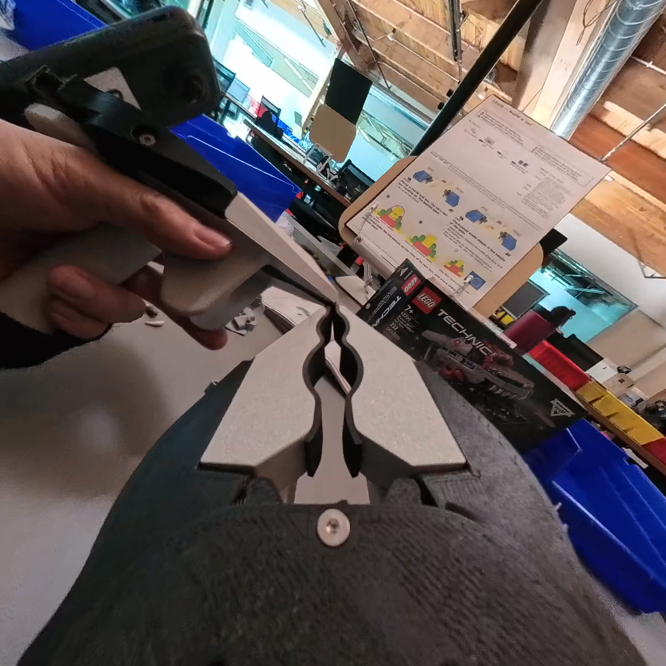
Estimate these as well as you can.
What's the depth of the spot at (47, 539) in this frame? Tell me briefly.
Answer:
11.7 centimetres or so.
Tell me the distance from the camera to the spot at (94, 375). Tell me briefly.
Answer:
About 17.6 centimetres.
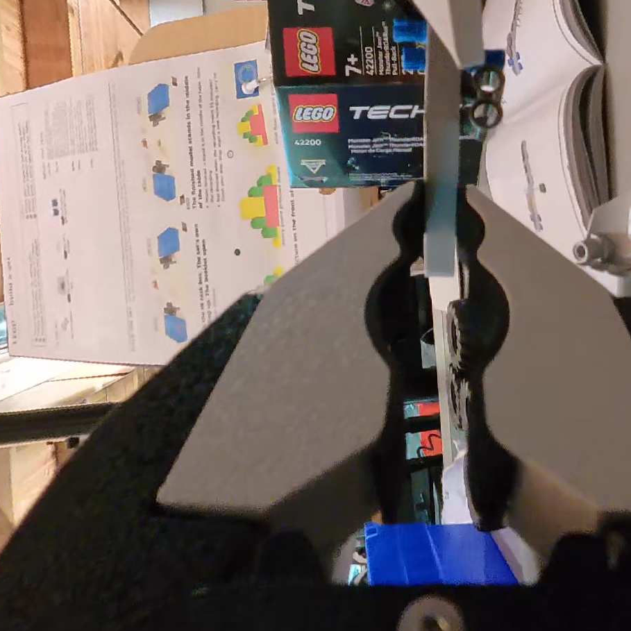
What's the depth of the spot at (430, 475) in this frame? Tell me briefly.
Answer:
239.7 centimetres or so.
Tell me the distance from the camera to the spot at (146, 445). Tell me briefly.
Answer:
About 8.0 centimetres.
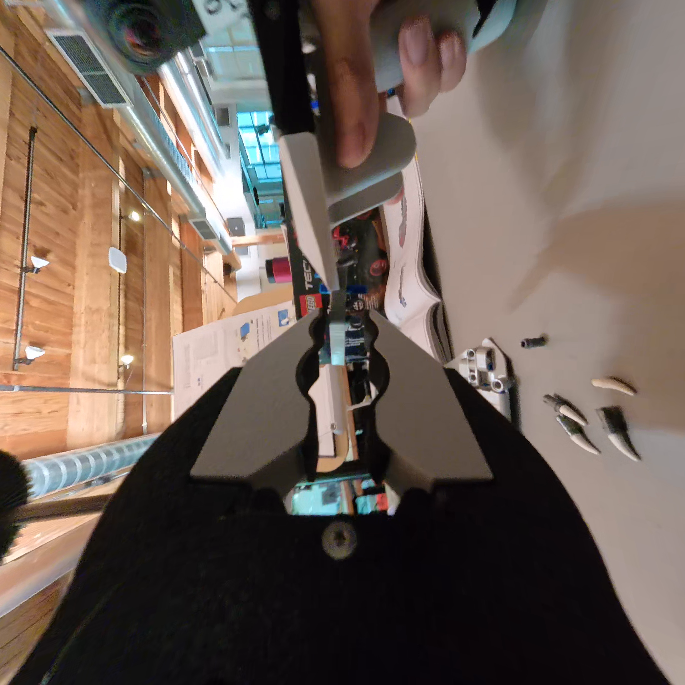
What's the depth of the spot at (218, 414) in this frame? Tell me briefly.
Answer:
7.8 centimetres or so.
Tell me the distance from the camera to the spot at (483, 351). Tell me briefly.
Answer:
About 18.4 centimetres.
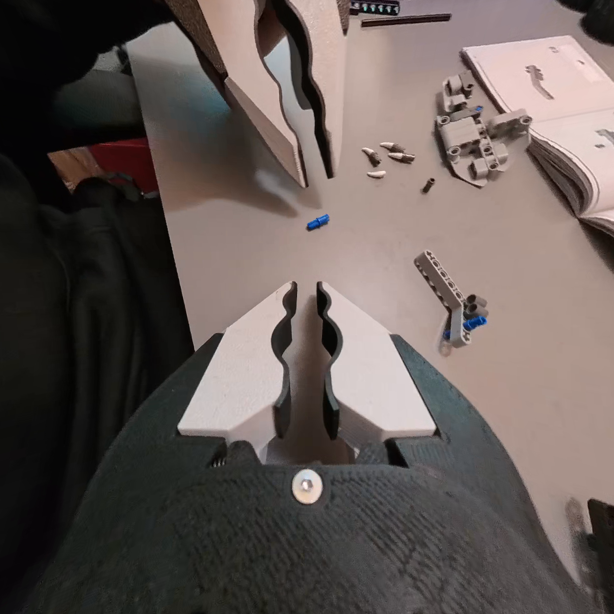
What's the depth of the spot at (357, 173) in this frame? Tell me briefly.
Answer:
19.6 centimetres or so.
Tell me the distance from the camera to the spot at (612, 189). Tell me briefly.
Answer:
About 18.4 centimetres.
